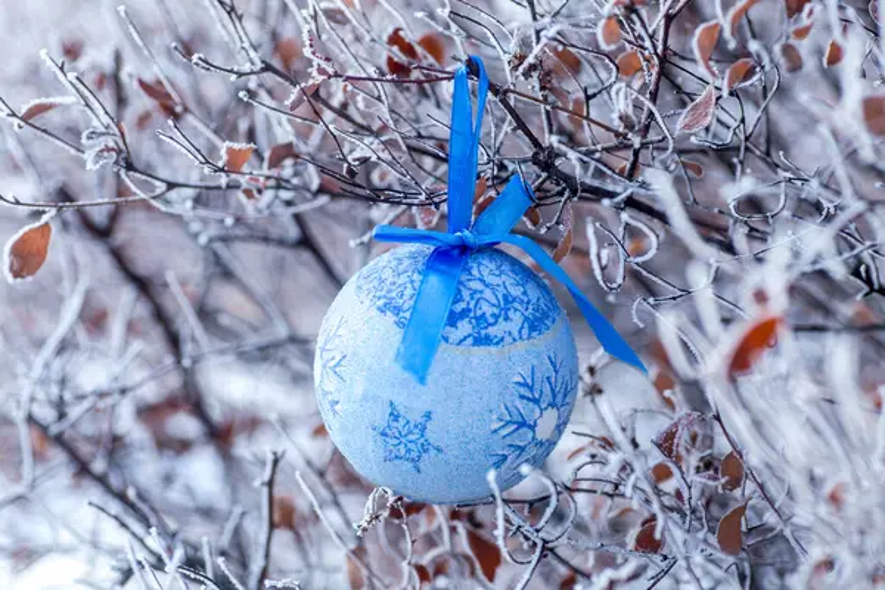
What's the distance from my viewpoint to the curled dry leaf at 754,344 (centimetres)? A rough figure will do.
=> From where the picture was taken, the curled dry leaf at 754,344 is about 34 cm away.
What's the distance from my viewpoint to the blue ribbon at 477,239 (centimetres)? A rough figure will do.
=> From where the picture was taken, the blue ribbon at 477,239 is about 44 cm away.
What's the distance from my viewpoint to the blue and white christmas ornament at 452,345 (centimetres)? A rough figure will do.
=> From where the picture was taken, the blue and white christmas ornament at 452,345 is about 42 cm away.
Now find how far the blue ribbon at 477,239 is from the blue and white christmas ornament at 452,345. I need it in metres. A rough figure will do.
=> Between the blue and white christmas ornament at 452,345 and the blue ribbon at 477,239, the distance is 0.04 m.
